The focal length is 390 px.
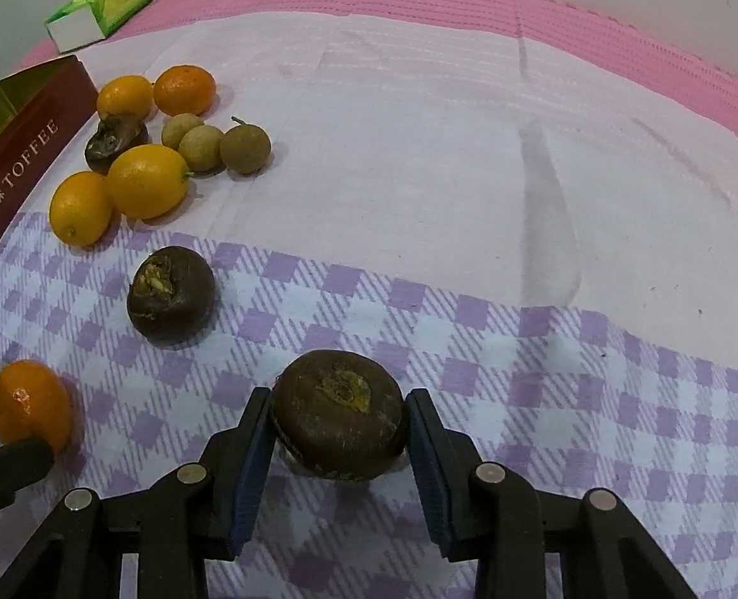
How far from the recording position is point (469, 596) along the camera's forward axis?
0.322 feet

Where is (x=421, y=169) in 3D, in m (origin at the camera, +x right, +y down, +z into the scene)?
(0.026, -0.062, 0.180)

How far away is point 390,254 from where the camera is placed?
158 millimetres

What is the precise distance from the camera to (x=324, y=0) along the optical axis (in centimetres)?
29.3

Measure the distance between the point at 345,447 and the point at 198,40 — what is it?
351mm

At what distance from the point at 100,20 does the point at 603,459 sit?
583 mm

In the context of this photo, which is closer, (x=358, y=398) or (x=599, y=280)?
(x=358, y=398)

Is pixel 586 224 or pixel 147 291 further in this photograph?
pixel 586 224

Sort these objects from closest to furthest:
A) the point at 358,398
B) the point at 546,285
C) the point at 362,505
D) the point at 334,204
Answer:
the point at 358,398 → the point at 362,505 → the point at 546,285 → the point at 334,204

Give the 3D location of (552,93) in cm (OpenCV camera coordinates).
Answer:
(12.6, -13.8, 21.7)

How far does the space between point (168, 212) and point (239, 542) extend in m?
0.160

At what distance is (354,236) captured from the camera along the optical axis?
16.2cm

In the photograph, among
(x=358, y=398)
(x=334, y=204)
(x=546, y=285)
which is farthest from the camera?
(x=334, y=204)

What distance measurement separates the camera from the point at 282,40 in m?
0.253

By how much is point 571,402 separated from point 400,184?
4.66 inches

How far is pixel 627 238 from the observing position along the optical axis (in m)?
0.162

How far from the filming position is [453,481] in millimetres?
75

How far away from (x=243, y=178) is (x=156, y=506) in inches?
6.25

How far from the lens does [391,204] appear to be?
6.71 inches

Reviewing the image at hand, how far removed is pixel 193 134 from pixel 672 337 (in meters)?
0.247

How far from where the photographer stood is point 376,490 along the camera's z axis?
11.7cm

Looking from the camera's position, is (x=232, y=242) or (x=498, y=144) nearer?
(x=232, y=242)

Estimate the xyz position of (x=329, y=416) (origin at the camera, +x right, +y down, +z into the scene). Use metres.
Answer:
(-0.009, 0.028, 0.089)
